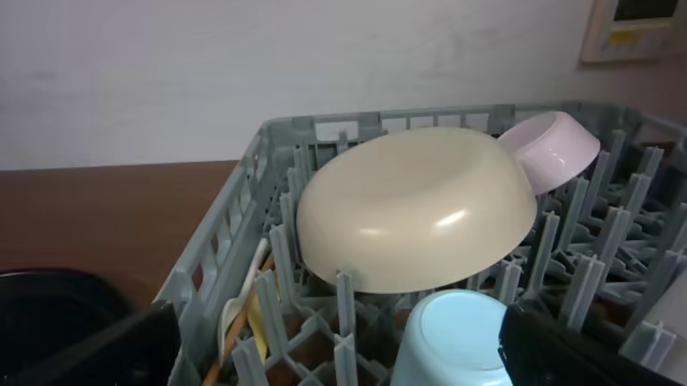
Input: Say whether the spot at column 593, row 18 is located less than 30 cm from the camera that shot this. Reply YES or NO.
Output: NO
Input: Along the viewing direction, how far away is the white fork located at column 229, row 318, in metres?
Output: Depth: 0.275 m.
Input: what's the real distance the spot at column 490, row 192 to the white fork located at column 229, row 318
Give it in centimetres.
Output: roughly 21.9 cm
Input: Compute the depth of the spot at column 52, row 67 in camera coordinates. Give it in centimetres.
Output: Depth: 58.1 cm.
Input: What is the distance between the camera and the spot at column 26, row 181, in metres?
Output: 0.615 m.
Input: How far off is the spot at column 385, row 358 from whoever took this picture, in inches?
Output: 10.2 in, roughly.
